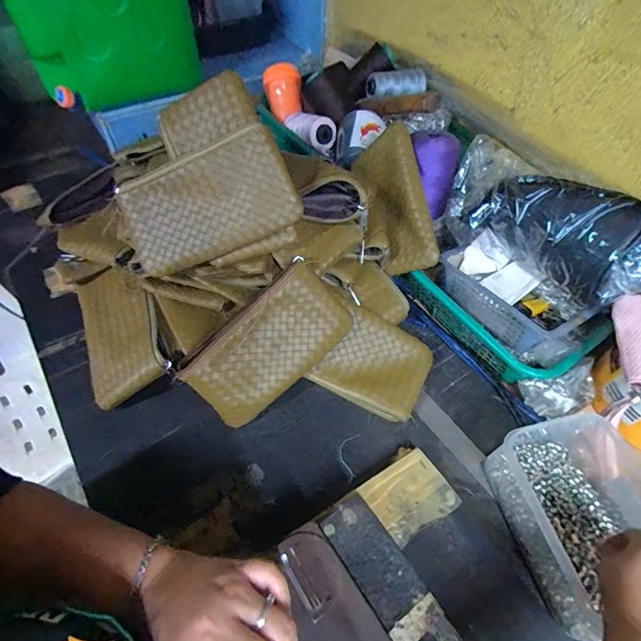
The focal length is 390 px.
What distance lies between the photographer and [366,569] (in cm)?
34.9

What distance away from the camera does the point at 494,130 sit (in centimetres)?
73.1

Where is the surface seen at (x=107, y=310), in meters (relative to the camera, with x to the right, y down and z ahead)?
(-0.287, -0.013, 0.512)

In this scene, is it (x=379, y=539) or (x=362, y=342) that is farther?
(x=362, y=342)

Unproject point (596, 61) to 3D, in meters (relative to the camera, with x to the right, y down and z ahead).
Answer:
(0.389, -0.365, 0.559)

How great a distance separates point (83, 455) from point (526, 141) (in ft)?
2.736

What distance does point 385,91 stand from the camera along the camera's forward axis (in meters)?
0.692

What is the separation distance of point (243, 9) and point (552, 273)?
1.037 metres

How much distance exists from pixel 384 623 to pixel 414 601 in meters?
0.032

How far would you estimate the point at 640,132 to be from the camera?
55.1 centimetres

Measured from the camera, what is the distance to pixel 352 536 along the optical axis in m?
0.363

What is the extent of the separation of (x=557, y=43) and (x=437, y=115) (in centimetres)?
19.4

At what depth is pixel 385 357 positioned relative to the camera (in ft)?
1.671

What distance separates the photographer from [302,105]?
2.482ft

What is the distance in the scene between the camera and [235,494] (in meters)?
0.433

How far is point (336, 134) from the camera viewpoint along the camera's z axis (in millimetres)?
676

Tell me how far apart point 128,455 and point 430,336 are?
435 millimetres

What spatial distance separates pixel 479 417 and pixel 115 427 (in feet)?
1.523

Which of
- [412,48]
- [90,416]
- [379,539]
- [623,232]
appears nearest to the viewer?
[379,539]

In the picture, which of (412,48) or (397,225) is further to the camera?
(412,48)

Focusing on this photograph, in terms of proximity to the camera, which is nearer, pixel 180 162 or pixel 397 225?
pixel 180 162

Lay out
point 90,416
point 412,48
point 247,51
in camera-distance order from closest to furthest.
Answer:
point 90,416 < point 412,48 < point 247,51

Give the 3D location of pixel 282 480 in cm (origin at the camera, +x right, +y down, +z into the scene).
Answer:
(-4.5, 18.8, 45.0)
